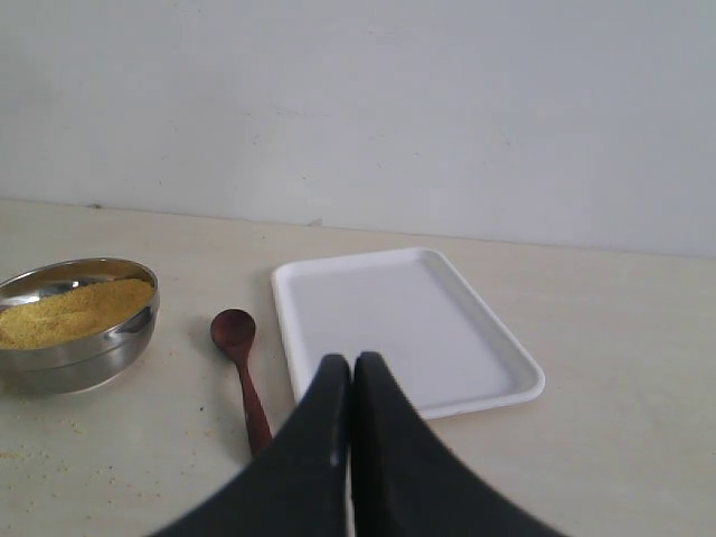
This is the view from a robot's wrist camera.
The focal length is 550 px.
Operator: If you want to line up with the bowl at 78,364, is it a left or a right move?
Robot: left
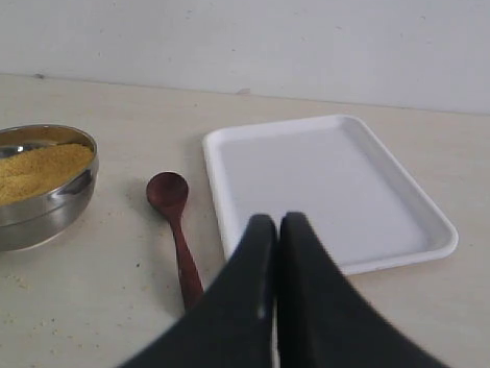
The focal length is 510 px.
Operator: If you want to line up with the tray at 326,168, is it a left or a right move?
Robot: right
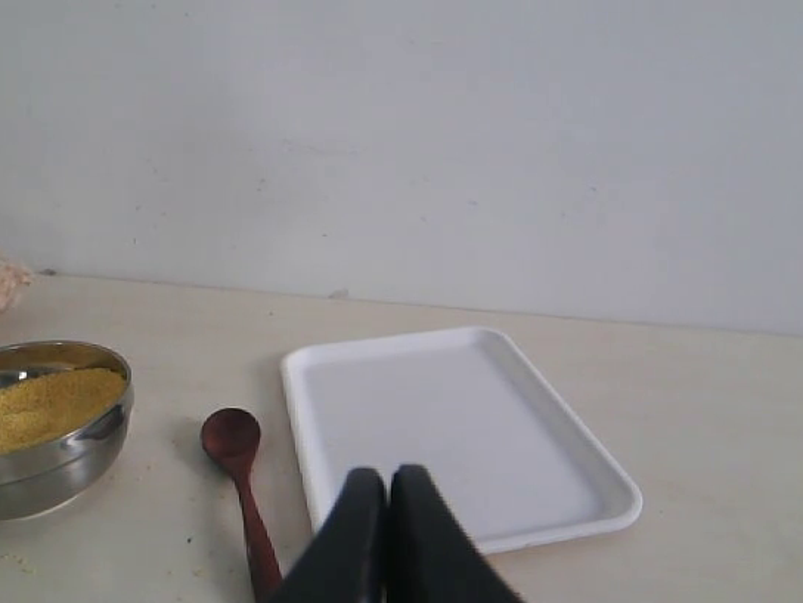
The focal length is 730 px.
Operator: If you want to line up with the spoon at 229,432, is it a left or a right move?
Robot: left
